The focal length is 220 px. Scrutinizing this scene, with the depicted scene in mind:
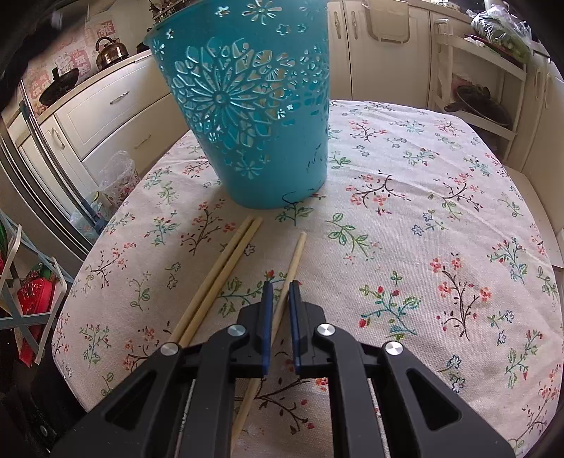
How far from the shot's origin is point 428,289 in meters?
0.110

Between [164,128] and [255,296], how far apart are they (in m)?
1.441

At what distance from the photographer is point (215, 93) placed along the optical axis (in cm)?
9.6

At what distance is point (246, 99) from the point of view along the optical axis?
0.100 meters

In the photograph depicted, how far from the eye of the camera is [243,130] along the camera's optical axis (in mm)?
117

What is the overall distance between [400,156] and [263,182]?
153 millimetres

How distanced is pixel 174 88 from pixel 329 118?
22.7 cm

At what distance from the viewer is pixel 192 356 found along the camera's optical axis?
0.069m

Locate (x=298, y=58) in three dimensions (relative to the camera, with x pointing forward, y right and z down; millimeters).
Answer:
(88, 8, -96)

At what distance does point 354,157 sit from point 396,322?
0.164 meters

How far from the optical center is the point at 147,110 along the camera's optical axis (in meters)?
0.954

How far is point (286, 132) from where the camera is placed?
0.406 ft

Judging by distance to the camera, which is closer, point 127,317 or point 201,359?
point 201,359

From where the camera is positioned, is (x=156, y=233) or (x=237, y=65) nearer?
(x=237, y=65)

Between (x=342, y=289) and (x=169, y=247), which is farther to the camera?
(x=169, y=247)

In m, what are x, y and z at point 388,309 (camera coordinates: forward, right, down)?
(0.110, 0.062, 0.042)

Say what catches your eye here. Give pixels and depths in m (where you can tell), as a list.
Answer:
- small rack (31, 282)
- shelf rack (483, 124)
- teal basket (253, 106): 0.104 m
- single chopstick (290, 268): 0.140 m
- floral tablecloth (423, 211): 0.148 m
- kettle (111, 51)

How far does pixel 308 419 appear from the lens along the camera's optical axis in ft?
0.260
